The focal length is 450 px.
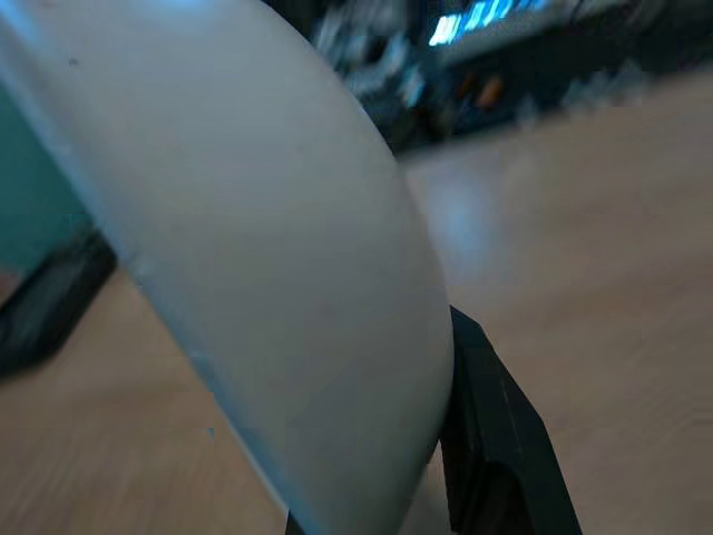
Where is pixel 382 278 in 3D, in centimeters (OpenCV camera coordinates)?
(0.4, 0.2, 6.3)

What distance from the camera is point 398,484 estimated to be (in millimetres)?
64

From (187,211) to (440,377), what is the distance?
45 millimetres

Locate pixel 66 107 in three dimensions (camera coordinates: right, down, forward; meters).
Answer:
(-0.035, -0.018, 0.055)

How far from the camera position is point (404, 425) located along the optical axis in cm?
6.5

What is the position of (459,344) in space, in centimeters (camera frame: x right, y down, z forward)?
(1.8, 1.5, 7.9)

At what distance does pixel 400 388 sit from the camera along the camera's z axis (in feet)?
0.209

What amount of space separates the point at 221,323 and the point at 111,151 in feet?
0.083

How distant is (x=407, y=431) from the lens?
6.5 cm

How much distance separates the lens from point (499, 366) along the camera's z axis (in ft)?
0.248

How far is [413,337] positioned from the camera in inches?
2.61

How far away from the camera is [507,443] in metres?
0.064

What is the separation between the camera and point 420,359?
0.220 ft

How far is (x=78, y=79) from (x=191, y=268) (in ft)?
0.087

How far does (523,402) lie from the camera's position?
7.0 centimetres

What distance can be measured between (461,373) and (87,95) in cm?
6.6
